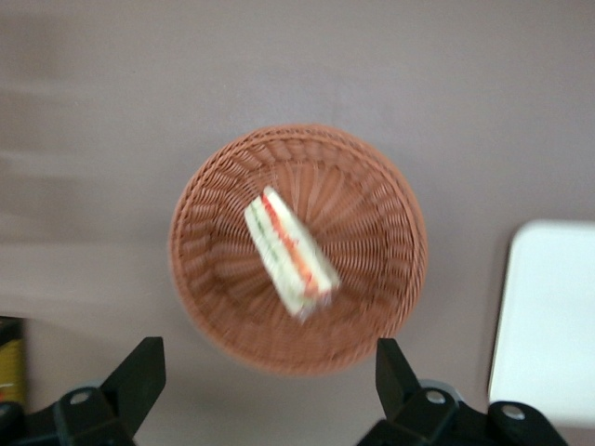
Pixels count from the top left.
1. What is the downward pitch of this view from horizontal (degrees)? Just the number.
81
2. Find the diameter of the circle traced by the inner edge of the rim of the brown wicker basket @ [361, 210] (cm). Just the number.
27.3
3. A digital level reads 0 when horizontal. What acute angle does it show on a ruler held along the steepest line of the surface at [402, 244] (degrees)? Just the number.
63
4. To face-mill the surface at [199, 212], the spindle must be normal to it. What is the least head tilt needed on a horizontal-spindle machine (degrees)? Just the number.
29
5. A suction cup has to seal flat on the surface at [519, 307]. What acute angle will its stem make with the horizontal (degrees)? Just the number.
90
